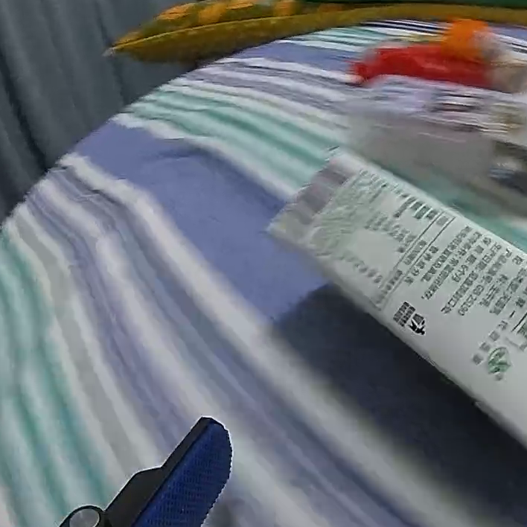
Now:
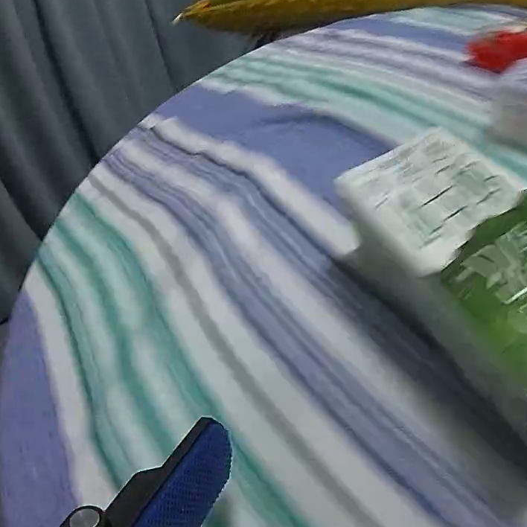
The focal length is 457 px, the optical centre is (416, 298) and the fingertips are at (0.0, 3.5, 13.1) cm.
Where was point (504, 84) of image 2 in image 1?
[357, 103]
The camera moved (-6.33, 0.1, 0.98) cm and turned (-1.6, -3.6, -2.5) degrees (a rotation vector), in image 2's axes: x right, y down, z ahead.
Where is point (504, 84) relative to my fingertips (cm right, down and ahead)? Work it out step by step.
Same point in image 1: (357, 103)
Lens distortion: too large to triangulate
Estimated depth ≈ 22.8 cm
Right of the camera ≈ 4.8 cm
Down from the camera ≈ -11.7 cm
From the fingertips = (right, down, depth) − fingertips = (4.8, -11.7, 22.8) − (0.0, 3.5, 13.1) = (4.8, -15.2, 9.7) cm
Between the fingers? no
